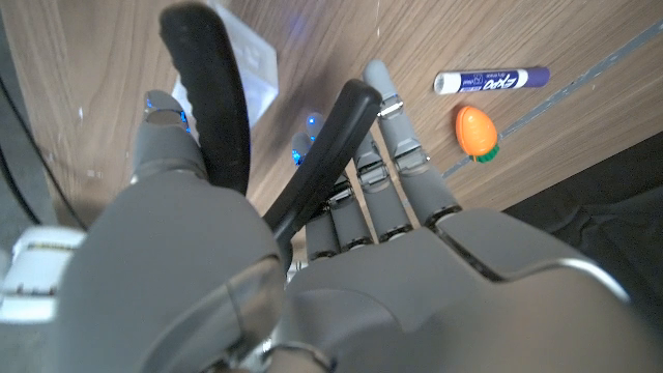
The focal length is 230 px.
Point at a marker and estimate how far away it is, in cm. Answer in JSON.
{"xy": [492, 80], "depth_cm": 22.8}
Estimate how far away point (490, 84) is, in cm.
23.0
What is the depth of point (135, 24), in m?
0.164
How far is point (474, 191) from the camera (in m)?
0.431
